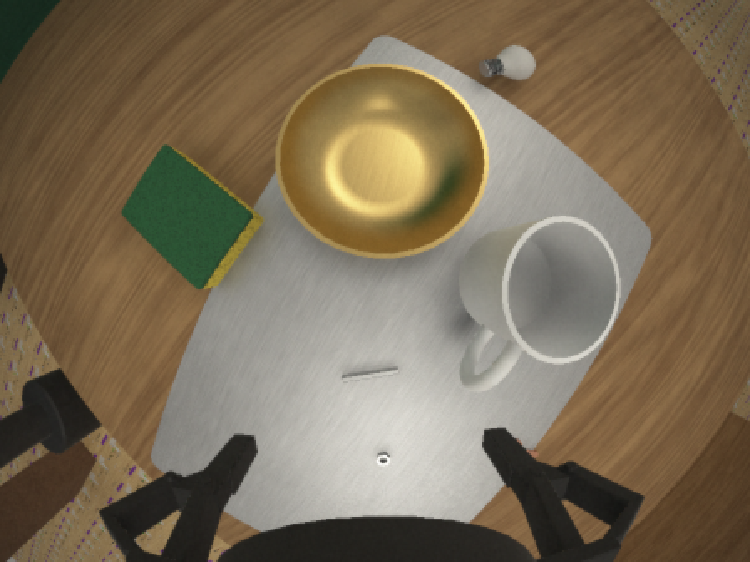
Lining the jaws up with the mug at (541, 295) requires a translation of 12.6 cm to the right and 5.9 cm up.
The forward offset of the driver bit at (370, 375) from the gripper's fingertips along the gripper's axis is 9.1 cm.
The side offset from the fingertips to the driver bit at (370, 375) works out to 0.2 cm to the right.
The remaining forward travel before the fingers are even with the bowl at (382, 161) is 9.2 cm.
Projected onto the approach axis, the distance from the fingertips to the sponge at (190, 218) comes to 7.0 cm.
